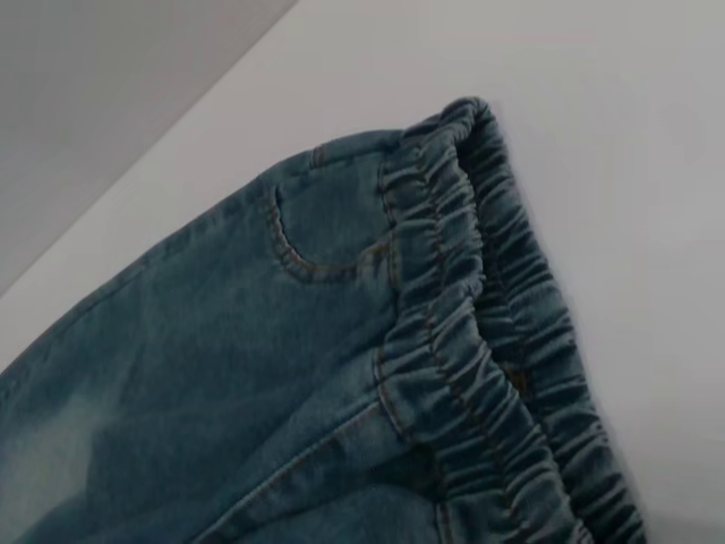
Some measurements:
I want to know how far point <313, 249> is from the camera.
336 mm
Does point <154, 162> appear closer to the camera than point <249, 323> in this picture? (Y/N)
N
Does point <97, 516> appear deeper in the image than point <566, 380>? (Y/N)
Y
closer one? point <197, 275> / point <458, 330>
Point <458, 330>
